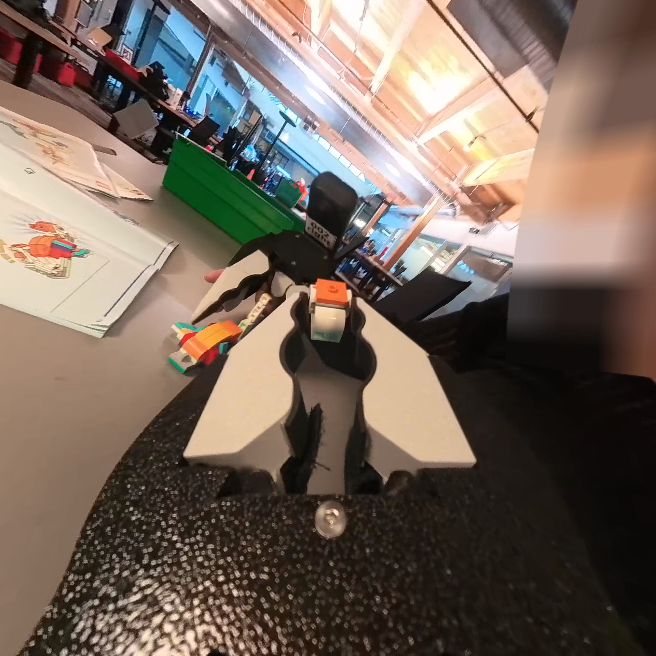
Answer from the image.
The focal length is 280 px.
1. Tell me the distance from the viewpoint to pixel (113, 318).
(A) 37.1 cm
(B) 69.0 cm
(C) 128.4 cm
(D) 20.0 cm
D
2. distance from camera to pixel (89, 212)?
(A) 12.8 cm
(B) 27.0 cm
B
3. Tell me the distance from the viewpoint to pixel (179, 52).
(A) 328.1 cm
(B) 217.9 cm
(C) 494.1 cm
C
4. At what distance from the camera does pixel (38, 76) appear?
(A) 103.1 cm
(B) 366.8 cm
(C) 240.2 cm
(D) 157.4 cm
B
5. Camera-to-pixel (9, 446) range?
(A) 76.6 cm
(B) 11.6 cm
(C) 21.8 cm
(D) 40.8 cm
B
6. Report the depth value at pixel (190, 651).
(A) 0.8 cm
(B) 3.7 cm
(C) 2.2 cm
(D) 1.3 cm
B
7. What distance separates pixel (583, 476) from the camera?
(A) 18.8 cm
(B) 40.7 cm
A
8. How far apart are pixel (89, 212) and pixel (38, 76) in real space, point to point?
(A) 592.9 cm
(B) 306.4 cm
(C) 1147.1 cm
A
